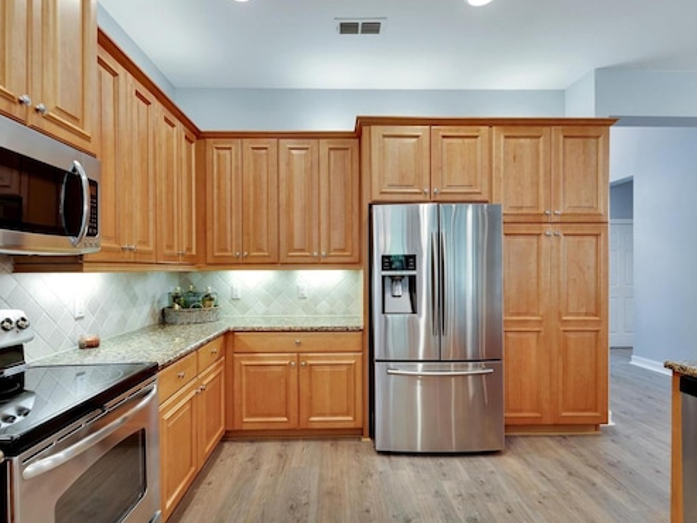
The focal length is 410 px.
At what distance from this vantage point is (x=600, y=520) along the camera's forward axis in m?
2.19

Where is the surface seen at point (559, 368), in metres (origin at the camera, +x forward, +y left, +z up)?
(3.20, -1.64, -0.83)

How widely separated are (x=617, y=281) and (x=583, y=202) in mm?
4373

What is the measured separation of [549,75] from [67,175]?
3640 millimetres

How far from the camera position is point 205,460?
8.68 feet

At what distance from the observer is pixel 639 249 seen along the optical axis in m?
5.68

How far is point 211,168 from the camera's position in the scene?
3.33 m

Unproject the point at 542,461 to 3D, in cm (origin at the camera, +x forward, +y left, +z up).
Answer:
(284, -134, -139)

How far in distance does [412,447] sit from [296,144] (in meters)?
2.50

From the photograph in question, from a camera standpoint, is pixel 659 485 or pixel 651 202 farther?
pixel 651 202

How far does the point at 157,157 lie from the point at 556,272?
2.99 meters

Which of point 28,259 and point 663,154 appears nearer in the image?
point 28,259

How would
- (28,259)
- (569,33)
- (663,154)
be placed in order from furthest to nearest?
(663,154), (569,33), (28,259)

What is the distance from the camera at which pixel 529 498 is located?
7.87 ft

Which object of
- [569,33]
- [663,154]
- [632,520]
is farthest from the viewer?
[663,154]

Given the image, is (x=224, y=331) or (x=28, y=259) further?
(x=224, y=331)

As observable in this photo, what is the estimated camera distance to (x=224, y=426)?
3061 millimetres

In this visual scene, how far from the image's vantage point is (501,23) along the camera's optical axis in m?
2.75

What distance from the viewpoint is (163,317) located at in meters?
3.27

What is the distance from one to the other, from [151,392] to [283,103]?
277cm

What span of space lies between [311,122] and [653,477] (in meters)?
3.64

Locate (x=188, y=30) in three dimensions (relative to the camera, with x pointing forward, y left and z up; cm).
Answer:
(276, 109, 158)

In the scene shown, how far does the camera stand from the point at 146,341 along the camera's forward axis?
2.42 meters
